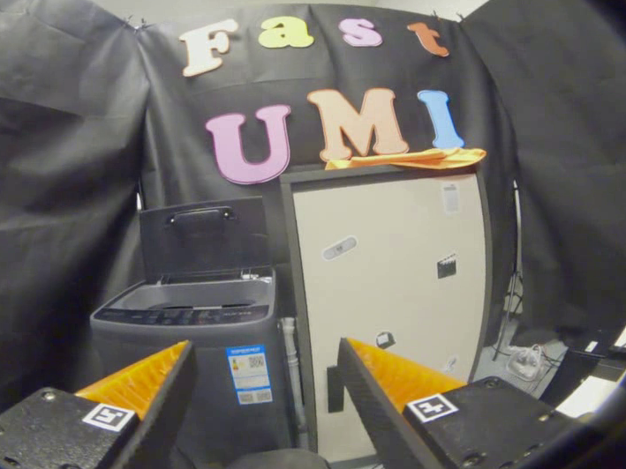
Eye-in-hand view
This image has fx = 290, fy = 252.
Compute the depth of the spot at pixel column 449, row 386 in camera coordinates. Tell me briefly.

I'd say 9.3 cm.

How far off is the pale cabinet at column 390, row 293 from whoever took this picture? Tell me briefly.

Its depth is about 40.0 cm.

The spot at pixel column 258, row 63 — depth? Tell me briefly.

That's 85.6 cm.

Which is at less depth: the spot at pixel column 130, row 276 or the spot at pixel column 256, row 99? Tell me briefly.

The spot at pixel column 130, row 276, it seems.

Depth of the spot at pixel column 386, row 145 from the viewer? Tell me briefly.

Roughly 93.1 cm.

